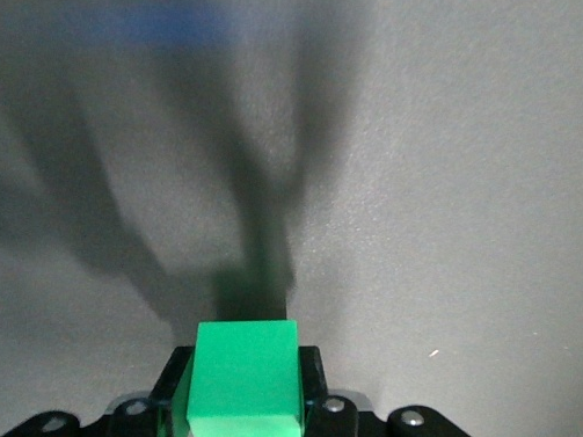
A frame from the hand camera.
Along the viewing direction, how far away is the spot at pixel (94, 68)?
Approx. 10.9 cm

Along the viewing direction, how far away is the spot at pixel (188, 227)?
Approx. 14.3 cm

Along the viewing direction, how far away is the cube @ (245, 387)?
Approx. 13.4 cm

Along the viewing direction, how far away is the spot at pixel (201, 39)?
Approx. 10.8 cm

